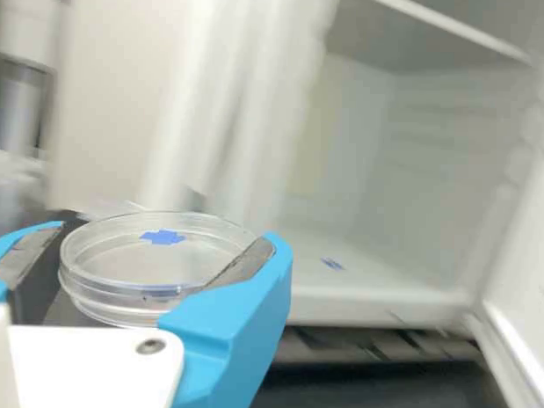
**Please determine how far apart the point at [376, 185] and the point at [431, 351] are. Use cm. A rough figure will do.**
The distance of the point at [376, 185] from the point at [431, 351] is about 31 cm.

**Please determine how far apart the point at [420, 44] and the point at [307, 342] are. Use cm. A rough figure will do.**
The distance of the point at [420, 44] from the point at [307, 342] is about 38 cm.

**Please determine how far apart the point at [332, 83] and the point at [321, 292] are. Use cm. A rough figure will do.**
The distance of the point at [332, 83] from the point at [321, 292] is about 39 cm.

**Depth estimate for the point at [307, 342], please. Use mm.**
The distance from the camera to the point at [307, 342] is 389 mm.

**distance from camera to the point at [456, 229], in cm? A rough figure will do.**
The z-distance from the camera to the point at [456, 229] is 49 cm.

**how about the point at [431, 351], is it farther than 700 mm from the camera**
nope

